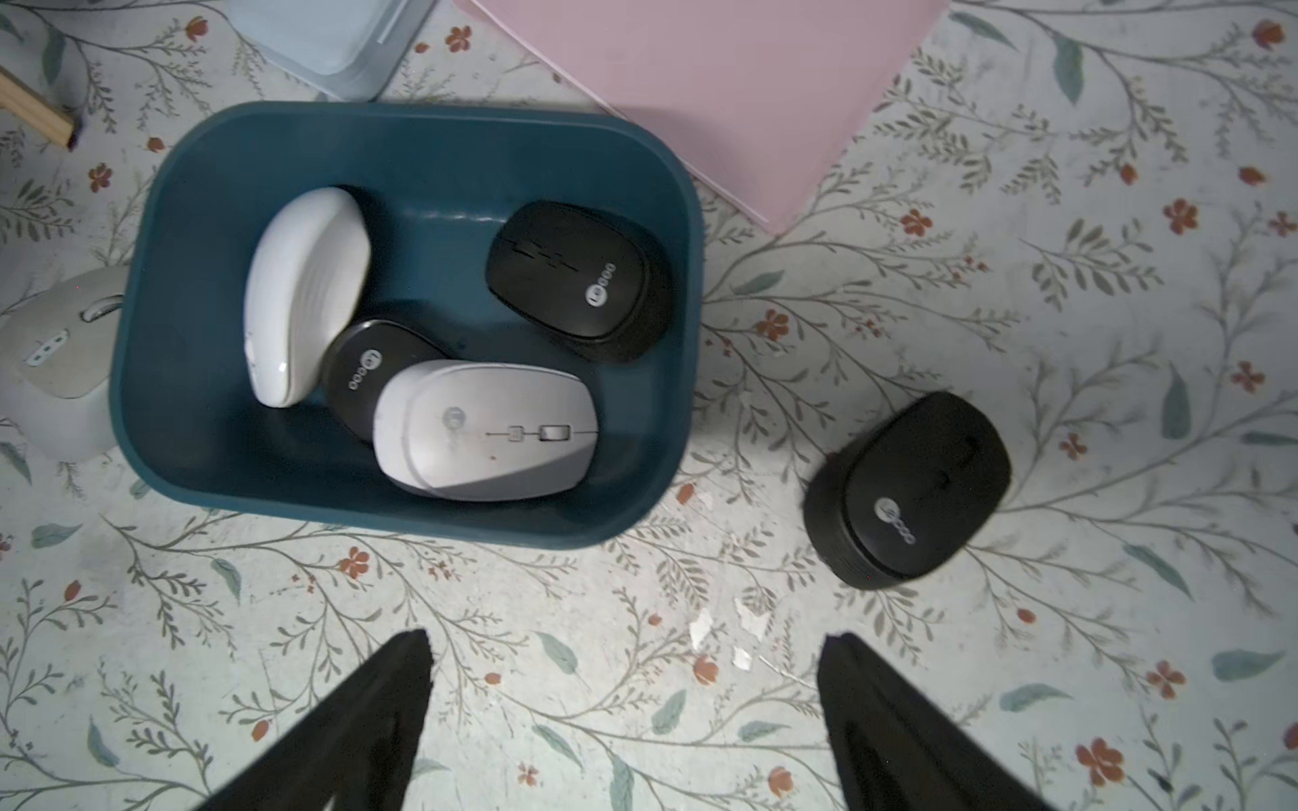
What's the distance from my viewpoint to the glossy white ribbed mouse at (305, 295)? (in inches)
8in.
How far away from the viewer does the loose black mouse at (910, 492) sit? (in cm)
20cm.
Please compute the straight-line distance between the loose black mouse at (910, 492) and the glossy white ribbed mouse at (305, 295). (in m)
0.29m.
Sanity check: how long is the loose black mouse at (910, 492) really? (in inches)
4in.
